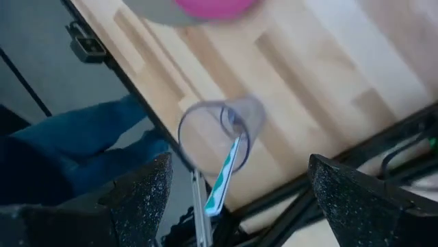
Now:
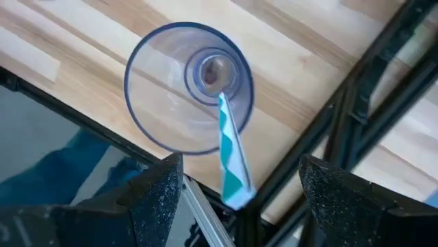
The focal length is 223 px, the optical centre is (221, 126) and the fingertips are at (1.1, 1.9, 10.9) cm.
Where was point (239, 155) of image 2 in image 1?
[223, 188]
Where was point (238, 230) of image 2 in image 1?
[218, 227]
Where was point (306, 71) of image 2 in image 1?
[309, 137]
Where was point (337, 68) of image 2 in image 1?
[332, 146]
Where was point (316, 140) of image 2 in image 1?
[292, 192]
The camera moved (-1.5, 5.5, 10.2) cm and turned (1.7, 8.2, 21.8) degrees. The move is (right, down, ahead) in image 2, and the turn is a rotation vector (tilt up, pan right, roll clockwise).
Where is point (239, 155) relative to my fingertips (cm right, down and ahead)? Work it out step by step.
In image 1: (223, 188)
Lens distortion: small
Without the rotation = (223, 188) rotated by (-1.7, -8.2, -21.8) degrees = (216, 196)
Shift in y = 196 - 155 = 41 px
Pixels from centre = 196 - 126 = 70 px
Depth = (focal length * move down - pixels from centre * move ahead) / shift = (223 * 5.5 - 70 * 10.2) / 41 = (1226.5 - 714) / 41 = 512.5 / 41 = 12.5 cm
Right of the camera = (x - centre x) * depth / focal length = (239 - 221) * 12.5 / 223 = 1.0 cm
Down from the camera = (y - centre y) * depth / focal length = (155 - 126) * 12.5 / 223 = 1.6 cm
From the fingertips = (right, down, depth) - fingertips = (1.0, 1.6, 12.5) - (1.1, 1.9, 10.9) = (-0.1, -0.3, 1.6) cm
Between the fingers? no
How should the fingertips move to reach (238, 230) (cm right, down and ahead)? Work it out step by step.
In image 1: (218, 227)
Lens distortion: small
Without the rotation = (218, 227) rotated by (-1.7, -8.2, -21.8) degrees = (226, 235)
Shift in x = 226 - 238 = -12 px
Pixels from centre = 226 - 221 = 5 px
Depth = (focal length * move right - pixels from centre * move ahead) / shift = (223 * (-1.5) - 5 * 10.2) / (-12) = (-334.5 - 51) / (-12) = -385.5 / (-12) = 32.1 cm
Right of the camera ≈ 2.4 cm
Down from the camera ≈ 15.2 cm
From the fingertips = (right, down, depth) - fingertips = (2.4, 15.2, 32.1) - (1.1, 1.9, 10.9) = (1.3, 13.3, 21.2) cm
Between the fingers? no
